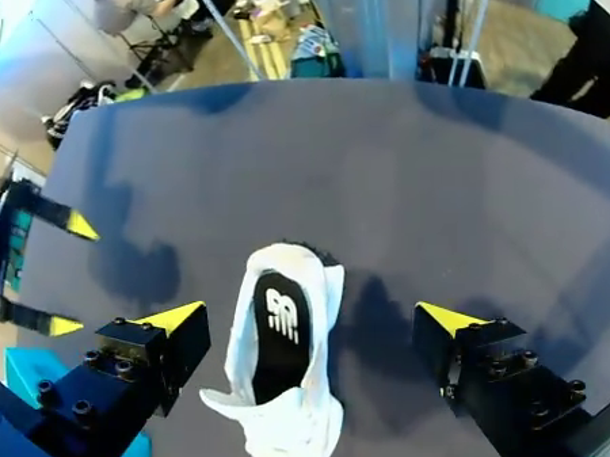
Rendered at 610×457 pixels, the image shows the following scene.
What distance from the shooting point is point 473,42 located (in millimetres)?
350

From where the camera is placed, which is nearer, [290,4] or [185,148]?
[185,148]

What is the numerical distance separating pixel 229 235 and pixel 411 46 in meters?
0.67

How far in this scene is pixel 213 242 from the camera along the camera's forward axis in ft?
1.27

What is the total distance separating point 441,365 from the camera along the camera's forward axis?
8.0 cm

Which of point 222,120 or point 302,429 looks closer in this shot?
point 302,429

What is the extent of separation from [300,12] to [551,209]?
2.00m

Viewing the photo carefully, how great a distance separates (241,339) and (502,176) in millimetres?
363

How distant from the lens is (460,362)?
69mm

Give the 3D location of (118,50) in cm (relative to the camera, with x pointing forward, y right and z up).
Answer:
(146.5, -139.0, 124.9)

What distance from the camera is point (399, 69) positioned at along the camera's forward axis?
2.253 ft

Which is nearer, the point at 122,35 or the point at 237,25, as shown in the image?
the point at 122,35

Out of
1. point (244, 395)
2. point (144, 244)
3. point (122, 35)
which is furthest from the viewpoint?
point (122, 35)

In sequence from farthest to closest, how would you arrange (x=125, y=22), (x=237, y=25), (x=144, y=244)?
1. (x=237, y=25)
2. (x=125, y=22)
3. (x=144, y=244)

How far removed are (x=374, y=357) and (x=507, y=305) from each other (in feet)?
0.55

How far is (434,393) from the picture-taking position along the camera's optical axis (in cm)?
26.6

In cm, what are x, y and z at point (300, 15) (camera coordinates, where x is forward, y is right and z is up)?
(159.0, -4.2, 146.5)

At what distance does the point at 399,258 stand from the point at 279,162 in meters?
0.21

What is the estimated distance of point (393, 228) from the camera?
0.33 meters

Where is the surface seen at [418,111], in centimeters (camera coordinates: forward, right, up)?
(36.0, 16.1, 16.3)

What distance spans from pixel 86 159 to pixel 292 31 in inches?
62.20

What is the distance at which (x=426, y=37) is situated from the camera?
24.46 inches

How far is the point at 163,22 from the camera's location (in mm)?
1357
